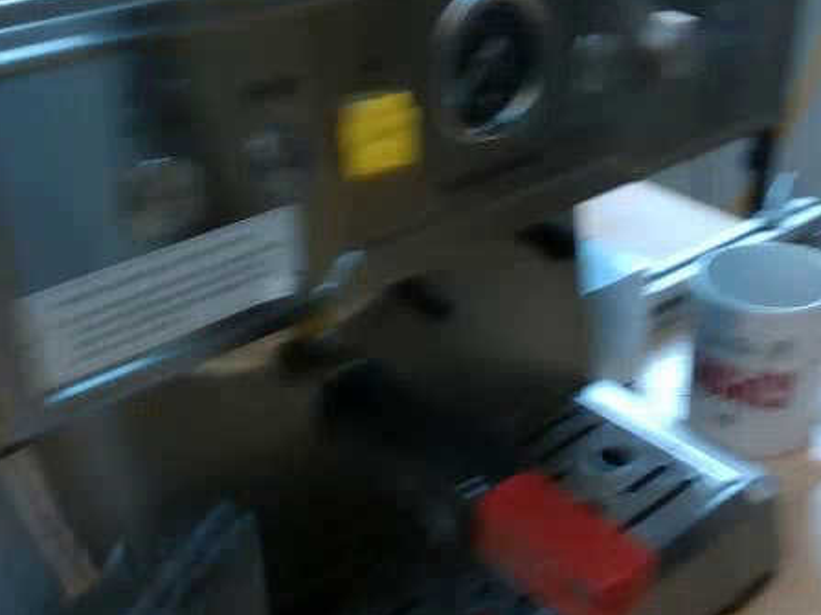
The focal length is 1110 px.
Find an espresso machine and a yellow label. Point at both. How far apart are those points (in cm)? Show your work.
Espresso machine: pixel (294, 98), depth ≈ 28.2 cm
Yellow label: pixel (377, 136), depth ≈ 30.3 cm
Difference across the image ≈ 1.9 cm
Depth difference = 30.3 − 28.2 = 2.1 cm
Distance = √(difference across the image² + depth difference²) = √(1.9² + 2.1²) = 2.8 cm
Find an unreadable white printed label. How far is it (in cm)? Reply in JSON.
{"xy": [155, 300], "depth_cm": 27.6}
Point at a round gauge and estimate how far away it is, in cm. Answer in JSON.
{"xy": [491, 57], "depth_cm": 32.3}
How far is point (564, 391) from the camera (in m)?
0.583
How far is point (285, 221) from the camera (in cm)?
29.4
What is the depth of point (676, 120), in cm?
39.1
